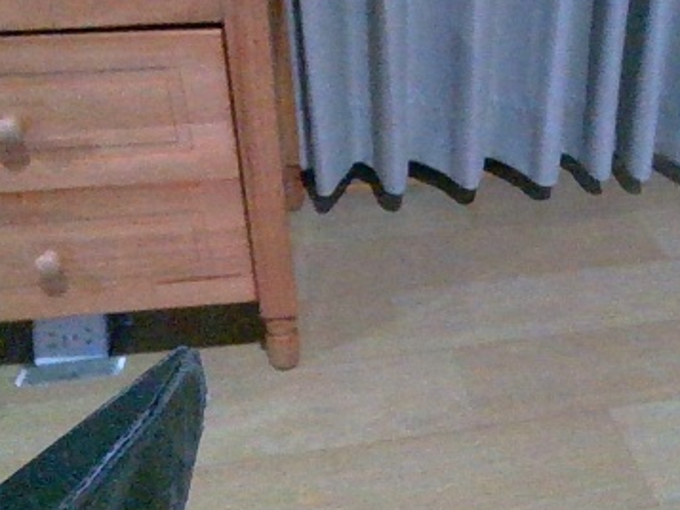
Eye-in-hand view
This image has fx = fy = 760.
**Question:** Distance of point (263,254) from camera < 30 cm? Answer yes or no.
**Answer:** no

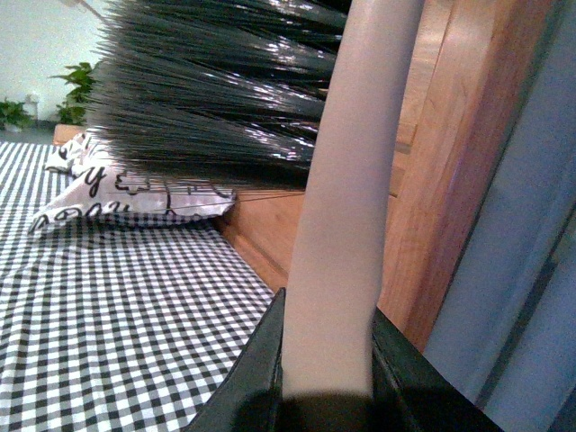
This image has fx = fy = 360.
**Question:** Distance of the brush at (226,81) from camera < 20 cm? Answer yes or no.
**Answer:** yes

